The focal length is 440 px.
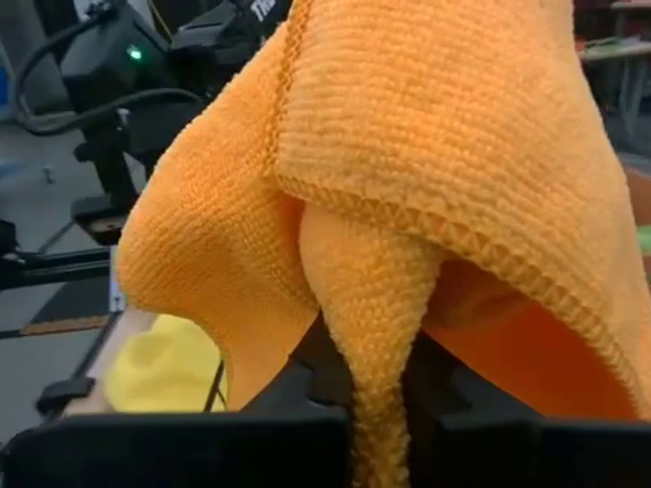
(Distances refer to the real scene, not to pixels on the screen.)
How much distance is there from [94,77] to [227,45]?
0.12m

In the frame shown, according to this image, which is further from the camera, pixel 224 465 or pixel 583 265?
pixel 583 265

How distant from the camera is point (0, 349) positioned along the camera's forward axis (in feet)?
6.29

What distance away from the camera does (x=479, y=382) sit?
2.65 inches

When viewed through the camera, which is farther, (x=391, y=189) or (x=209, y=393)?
(x=209, y=393)

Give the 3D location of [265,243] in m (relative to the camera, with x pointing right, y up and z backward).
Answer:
(-0.014, 0.000, -0.103)

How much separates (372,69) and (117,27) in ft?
1.05

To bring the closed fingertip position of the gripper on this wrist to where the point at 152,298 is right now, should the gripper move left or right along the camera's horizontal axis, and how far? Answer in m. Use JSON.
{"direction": "left", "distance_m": 0.056}

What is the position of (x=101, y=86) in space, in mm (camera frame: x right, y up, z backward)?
(-164, 116, -321)

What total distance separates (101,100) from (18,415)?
1.69 m

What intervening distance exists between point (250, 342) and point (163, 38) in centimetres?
35.3

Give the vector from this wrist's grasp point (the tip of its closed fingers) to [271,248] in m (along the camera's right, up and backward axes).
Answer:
(-0.023, 0.018, 0.006)

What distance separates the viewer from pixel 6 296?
232.7cm

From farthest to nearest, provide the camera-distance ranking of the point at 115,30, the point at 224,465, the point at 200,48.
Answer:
the point at 200,48, the point at 115,30, the point at 224,465

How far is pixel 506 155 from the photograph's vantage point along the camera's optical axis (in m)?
0.07

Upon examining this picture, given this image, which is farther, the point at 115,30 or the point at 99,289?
the point at 99,289

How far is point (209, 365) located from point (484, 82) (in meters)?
0.42

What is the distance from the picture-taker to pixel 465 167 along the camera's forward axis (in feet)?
0.24

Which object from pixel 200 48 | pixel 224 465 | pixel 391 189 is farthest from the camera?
pixel 200 48

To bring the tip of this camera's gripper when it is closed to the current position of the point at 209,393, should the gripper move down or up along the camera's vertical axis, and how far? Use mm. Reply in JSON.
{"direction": "down", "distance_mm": 126}

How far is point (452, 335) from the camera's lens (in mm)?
108

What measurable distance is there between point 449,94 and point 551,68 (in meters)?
0.02

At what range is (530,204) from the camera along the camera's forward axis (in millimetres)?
74

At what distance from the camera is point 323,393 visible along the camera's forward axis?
0.06 meters

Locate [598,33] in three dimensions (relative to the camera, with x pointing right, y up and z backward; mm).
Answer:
(2074, 1599, -3317)

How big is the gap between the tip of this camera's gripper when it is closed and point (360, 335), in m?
0.03

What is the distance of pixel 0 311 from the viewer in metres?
2.21
